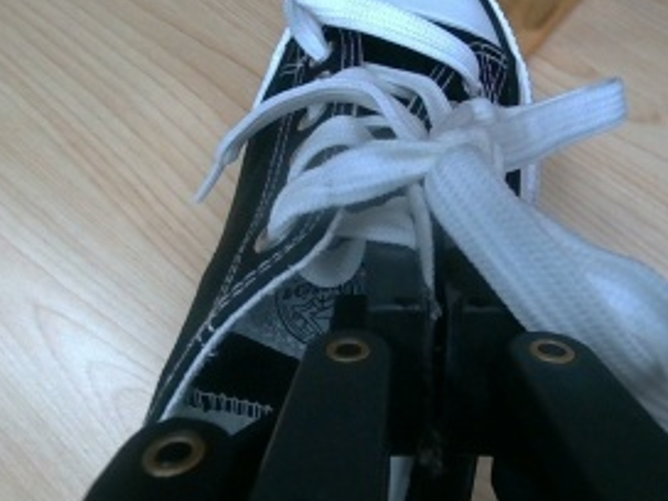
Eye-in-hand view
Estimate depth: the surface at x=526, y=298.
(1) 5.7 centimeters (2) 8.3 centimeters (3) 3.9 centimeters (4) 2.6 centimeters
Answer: 2
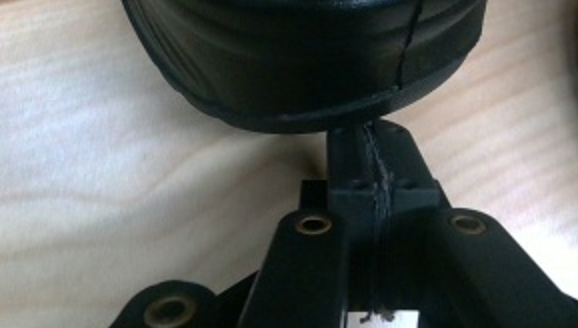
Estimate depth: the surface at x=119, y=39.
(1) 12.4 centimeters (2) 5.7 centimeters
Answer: 1
